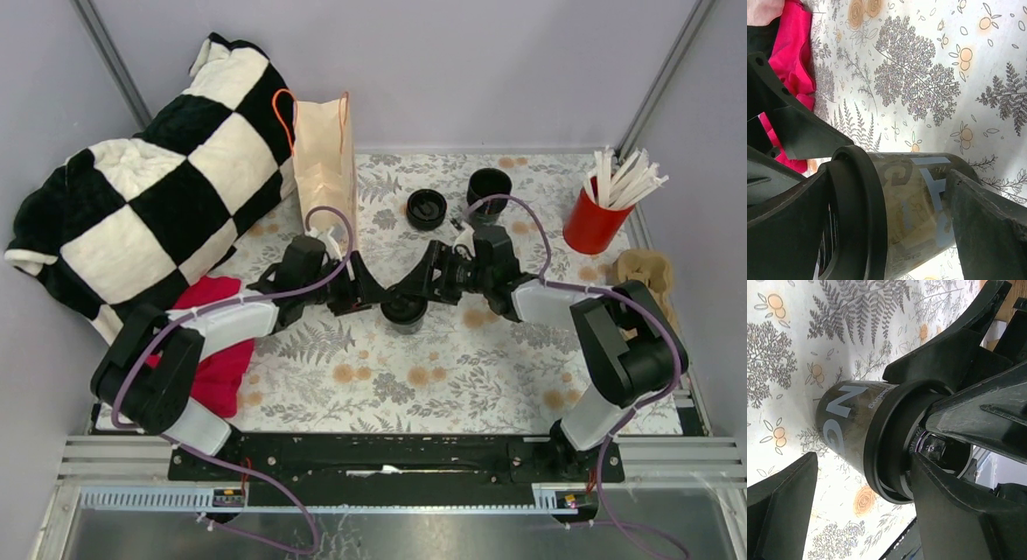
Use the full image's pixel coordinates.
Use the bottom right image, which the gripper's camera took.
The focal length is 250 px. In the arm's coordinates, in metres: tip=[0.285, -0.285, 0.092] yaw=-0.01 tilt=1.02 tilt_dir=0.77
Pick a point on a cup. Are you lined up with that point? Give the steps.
Cup: at (849, 426)
Spot straight below the gripper: (864, 454)
Error right in the image ≈ 0.011 m (measured parallel to the ground, though from here the point appears left of the landing spot)
Error up in the image ≈ 0.012 m
Image right, in the arm's axes = (cos(yaw), sin(yaw)) = (cos(-0.01), sin(-0.01)) = (1.000, -0.010)
Image up, in the arm's axes = (-sin(yaw), cos(yaw)) = (0.010, 1.000)
Move = error right · image right + error up · image up = 0.011 · (1.000, -0.010) + 0.012 · (0.010, 1.000) = (0.011, 0.012) m
Target = tip + move = (0.285, -0.285) + (0.011, 0.012) = (0.296, -0.273) m
Distance to move = √(0.011² + 0.012²) = 0.016 m
Lined up (within 0.02 m)? 0.016 < 0.02, so yes
